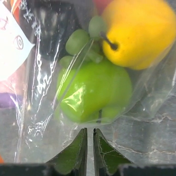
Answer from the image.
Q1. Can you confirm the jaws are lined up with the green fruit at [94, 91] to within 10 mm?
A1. nope

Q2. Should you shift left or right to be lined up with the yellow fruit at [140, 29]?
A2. Right, that's it.

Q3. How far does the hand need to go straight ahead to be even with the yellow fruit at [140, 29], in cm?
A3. About 6.3 cm along the axis.

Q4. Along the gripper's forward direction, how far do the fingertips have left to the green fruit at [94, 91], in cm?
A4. Around 2.5 cm to go.

